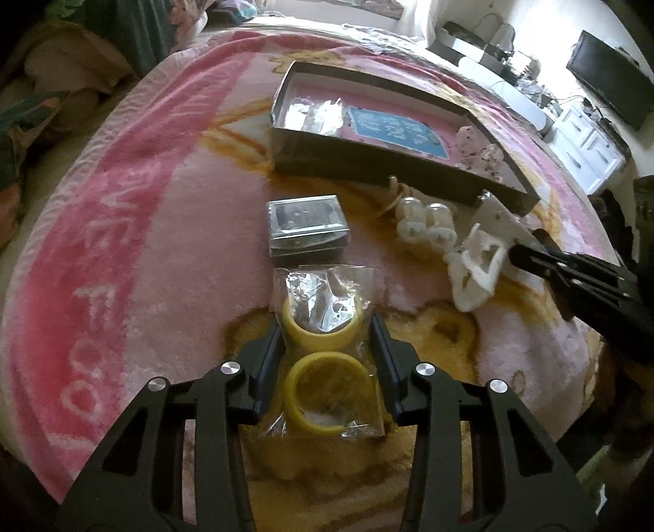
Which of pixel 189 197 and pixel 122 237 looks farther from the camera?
pixel 189 197

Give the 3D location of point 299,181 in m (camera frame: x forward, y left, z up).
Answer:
(0.187, 0.021, 0.061)

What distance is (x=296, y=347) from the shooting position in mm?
101

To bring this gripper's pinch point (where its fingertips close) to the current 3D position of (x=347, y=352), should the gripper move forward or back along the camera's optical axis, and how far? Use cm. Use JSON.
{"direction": "back", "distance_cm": 3.0}

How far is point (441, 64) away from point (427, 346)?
1.319m

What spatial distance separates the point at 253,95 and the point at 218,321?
0.932 ft

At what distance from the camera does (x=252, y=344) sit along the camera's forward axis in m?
0.093

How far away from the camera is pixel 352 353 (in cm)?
10.0

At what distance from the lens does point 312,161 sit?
0.181 m

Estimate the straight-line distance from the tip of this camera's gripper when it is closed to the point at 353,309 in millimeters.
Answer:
26

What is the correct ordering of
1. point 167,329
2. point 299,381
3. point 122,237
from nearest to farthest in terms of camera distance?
point 299,381, point 167,329, point 122,237

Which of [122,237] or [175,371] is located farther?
[122,237]

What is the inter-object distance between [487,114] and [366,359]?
710 millimetres

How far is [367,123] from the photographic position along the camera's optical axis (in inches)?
10.10

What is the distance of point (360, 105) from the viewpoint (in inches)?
11.51

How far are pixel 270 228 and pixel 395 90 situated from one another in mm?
332

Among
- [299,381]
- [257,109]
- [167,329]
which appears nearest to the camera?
[299,381]

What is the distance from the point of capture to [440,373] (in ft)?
0.240

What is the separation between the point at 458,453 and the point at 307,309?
0.276 feet

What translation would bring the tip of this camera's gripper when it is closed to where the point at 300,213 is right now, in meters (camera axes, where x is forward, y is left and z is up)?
(0.009, 0.014, 0.062)

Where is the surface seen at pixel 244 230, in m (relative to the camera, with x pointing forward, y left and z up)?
(0.152, 0.052, 0.019)

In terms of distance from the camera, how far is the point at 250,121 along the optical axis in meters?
0.228

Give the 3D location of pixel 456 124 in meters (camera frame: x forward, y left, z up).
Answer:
(0.344, -0.223, 0.233)

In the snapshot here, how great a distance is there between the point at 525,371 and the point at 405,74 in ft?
2.104

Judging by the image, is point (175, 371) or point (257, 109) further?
point (257, 109)

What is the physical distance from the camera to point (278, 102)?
196mm

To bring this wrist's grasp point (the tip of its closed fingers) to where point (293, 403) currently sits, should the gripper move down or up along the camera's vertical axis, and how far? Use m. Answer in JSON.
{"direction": "down", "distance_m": 0.020}
